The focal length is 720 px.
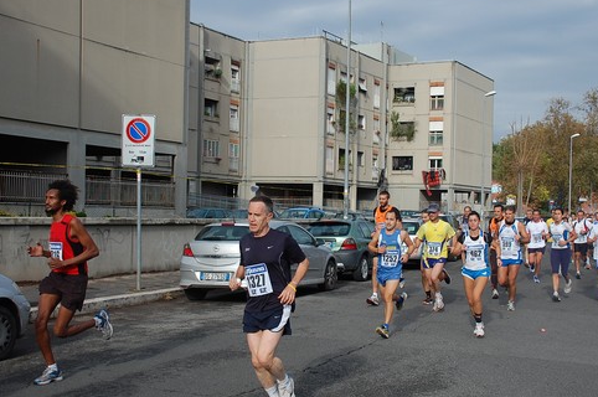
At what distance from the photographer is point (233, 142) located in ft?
168

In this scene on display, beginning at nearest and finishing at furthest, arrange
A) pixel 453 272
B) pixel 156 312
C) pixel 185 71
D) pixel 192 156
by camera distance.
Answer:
pixel 156 312, pixel 453 272, pixel 185 71, pixel 192 156

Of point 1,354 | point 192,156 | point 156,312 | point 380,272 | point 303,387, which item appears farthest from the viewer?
point 192,156

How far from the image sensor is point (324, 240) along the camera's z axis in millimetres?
18023

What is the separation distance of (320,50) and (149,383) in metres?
45.0

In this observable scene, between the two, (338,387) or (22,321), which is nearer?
(338,387)

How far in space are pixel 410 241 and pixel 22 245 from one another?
800 cm

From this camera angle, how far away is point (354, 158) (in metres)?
54.3

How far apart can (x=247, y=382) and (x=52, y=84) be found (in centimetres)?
1841

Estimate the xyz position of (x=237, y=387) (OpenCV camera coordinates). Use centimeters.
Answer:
(-59, 182, 695)

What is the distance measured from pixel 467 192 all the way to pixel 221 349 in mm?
56399

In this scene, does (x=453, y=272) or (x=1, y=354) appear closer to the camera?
(x=1, y=354)

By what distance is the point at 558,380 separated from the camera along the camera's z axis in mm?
7401

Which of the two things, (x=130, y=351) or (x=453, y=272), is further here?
(x=453, y=272)

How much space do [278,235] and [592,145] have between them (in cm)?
6307

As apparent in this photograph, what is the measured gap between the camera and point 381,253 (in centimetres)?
1030

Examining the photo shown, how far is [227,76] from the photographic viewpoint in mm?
49976

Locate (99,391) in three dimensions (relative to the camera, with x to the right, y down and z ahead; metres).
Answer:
(-1.88, 1.82, 6.86)

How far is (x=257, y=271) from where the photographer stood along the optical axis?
19.1 ft

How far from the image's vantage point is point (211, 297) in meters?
14.8

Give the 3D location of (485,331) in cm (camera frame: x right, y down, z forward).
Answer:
(277, 198, 1060)

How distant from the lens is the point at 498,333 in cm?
1051

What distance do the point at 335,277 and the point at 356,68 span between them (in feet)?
130
